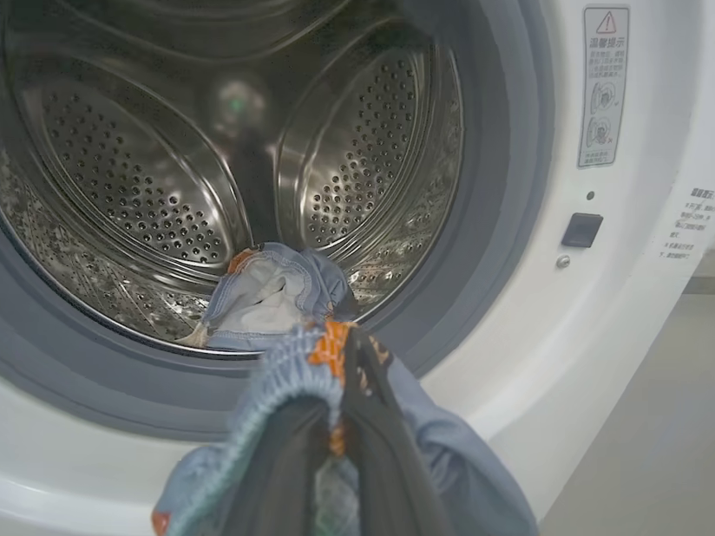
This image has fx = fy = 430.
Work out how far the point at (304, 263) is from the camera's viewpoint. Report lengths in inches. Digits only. 14.3
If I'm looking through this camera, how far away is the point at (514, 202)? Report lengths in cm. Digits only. 23.7
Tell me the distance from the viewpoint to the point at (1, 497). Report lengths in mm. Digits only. 231
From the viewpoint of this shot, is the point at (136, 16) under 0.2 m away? Nope
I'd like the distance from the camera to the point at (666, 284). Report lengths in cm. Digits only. 27.6
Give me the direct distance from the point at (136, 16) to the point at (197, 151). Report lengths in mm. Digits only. 155
